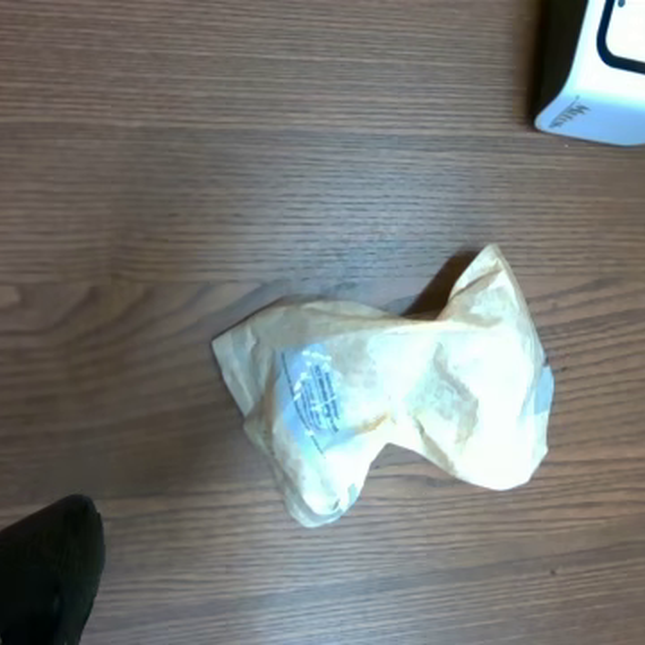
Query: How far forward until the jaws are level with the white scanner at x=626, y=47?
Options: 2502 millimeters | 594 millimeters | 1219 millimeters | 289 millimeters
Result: 289 millimeters
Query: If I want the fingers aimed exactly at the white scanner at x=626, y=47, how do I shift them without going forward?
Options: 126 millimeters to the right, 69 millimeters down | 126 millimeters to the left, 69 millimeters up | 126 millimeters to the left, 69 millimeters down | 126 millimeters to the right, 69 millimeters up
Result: 126 millimeters to the right, 69 millimeters up
